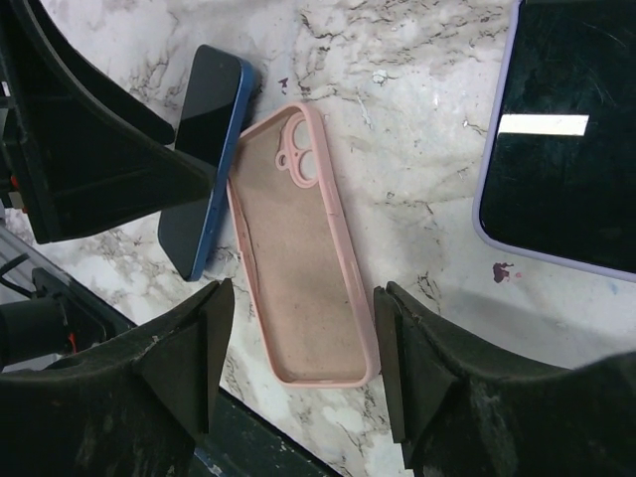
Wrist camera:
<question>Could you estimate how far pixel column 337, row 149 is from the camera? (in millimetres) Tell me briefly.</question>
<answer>The camera is 204 mm from pixel column 337, row 149.</answer>
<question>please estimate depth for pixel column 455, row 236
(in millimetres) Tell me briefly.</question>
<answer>The depth is 170 mm.</answer>
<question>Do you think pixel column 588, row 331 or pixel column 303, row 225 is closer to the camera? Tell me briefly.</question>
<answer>Should be pixel column 588, row 331.</answer>
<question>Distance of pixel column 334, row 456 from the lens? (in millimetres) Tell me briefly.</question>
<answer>It's about 223 mm away.</answer>
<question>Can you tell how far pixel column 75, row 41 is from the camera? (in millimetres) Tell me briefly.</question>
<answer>The camera is 375 mm from pixel column 75, row 41.</answer>
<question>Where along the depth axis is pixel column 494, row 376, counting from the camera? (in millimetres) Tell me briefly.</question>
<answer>Around 62 mm.</answer>
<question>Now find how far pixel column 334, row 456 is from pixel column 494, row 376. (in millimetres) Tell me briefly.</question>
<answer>My estimate is 192 mm.</answer>
